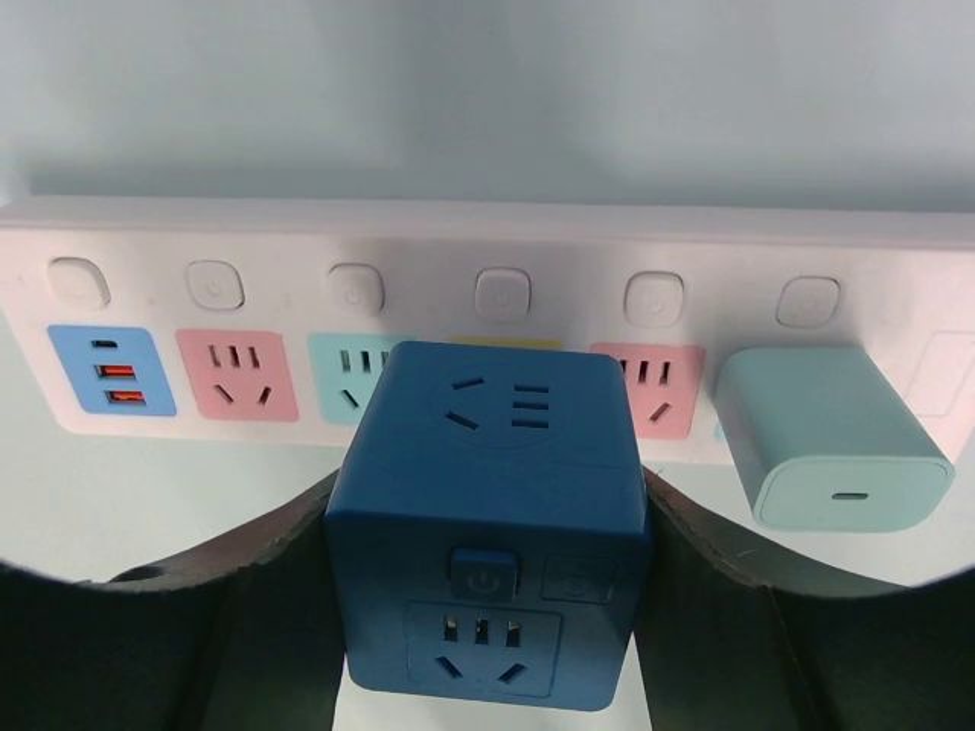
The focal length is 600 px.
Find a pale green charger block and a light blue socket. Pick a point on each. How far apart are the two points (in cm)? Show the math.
Pale green charger block: at (831, 442), depth ≈ 13.6 cm
Light blue socket: at (348, 373), depth ≈ 18.1 cm
Offset in the image plane ≈ 12.3 cm
Depth offset = 18.1 - 13.6 = 4.5 cm
Straight-line distance = √(offset in the image plane² + depth offset²) = √(12.3² + 4.5²) = 13.1 cm
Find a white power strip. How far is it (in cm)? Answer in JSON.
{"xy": [503, 244], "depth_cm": 15.7}
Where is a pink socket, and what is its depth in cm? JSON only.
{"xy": [655, 381], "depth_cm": 17.5}
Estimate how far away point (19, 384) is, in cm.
24.4
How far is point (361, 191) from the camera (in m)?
0.176
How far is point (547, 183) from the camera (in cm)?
17.1
